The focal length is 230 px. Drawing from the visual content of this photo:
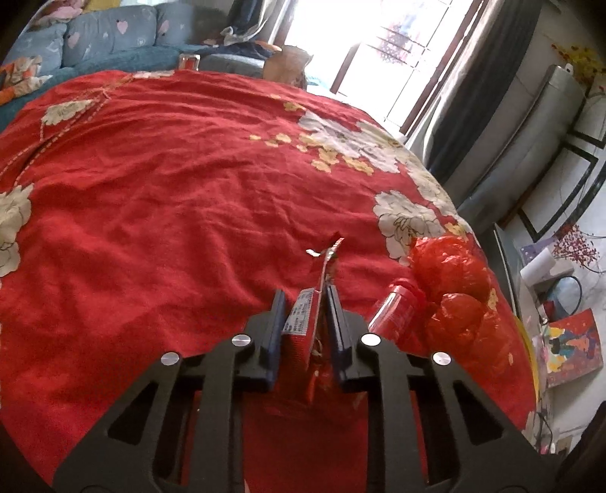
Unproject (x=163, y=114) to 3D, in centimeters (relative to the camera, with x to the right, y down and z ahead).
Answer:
(-15.7, -14.3, 20.0)

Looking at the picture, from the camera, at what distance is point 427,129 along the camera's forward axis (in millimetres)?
1521

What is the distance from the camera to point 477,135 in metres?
1.34

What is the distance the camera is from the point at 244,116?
10.21 inches

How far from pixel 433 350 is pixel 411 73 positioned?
2.33 m

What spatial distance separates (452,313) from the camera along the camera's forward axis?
0.389 ft

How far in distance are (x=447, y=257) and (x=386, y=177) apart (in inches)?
6.04

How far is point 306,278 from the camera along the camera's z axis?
141 millimetres

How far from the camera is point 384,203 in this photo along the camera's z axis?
0.23 meters

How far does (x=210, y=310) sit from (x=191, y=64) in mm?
664

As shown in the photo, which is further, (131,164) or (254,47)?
(254,47)

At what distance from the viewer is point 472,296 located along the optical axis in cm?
12.7

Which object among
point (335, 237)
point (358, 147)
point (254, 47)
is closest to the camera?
point (335, 237)

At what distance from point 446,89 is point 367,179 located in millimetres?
1795

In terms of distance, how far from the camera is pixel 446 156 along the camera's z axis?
4.994ft

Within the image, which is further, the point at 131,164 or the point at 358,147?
the point at 358,147

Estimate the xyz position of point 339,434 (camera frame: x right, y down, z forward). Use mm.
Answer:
(18, 95, 85)
